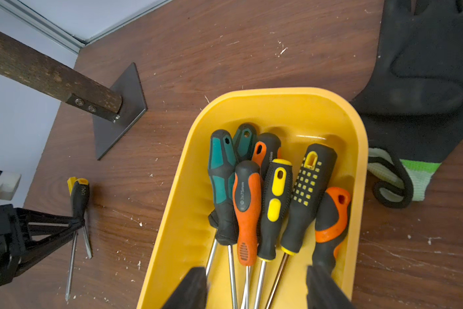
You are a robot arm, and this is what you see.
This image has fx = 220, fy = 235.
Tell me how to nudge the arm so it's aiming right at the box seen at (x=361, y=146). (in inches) right: 2.8, then up: 1.0
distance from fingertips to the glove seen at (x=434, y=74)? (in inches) 8.2
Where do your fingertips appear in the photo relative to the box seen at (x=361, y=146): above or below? below
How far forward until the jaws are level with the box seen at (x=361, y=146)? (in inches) 2.9
